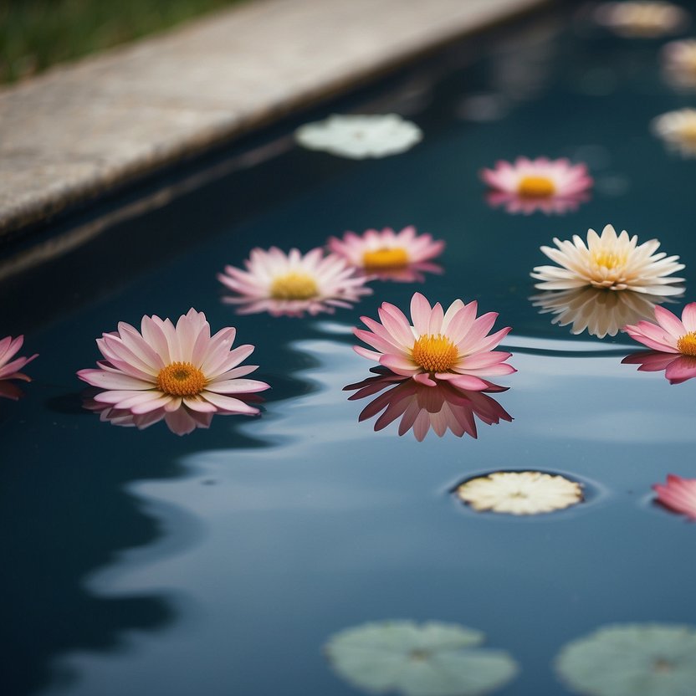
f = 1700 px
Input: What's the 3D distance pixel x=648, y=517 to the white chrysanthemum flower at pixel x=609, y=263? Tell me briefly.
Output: Around 8.8 inches.
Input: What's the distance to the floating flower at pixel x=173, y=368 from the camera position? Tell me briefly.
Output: About 32.7 inches.
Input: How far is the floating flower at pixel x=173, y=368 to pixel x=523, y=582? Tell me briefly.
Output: It comes to 8.7 inches.
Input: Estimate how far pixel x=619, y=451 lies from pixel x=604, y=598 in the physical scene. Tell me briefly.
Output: ~4.3 inches
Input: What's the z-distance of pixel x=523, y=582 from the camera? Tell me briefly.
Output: That's 28.2 inches.
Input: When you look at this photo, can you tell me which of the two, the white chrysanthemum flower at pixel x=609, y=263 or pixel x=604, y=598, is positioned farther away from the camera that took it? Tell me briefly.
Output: I think the white chrysanthemum flower at pixel x=609, y=263.
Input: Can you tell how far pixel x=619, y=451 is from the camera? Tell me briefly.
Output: The camera is 31.5 inches from pixel x=619, y=451.
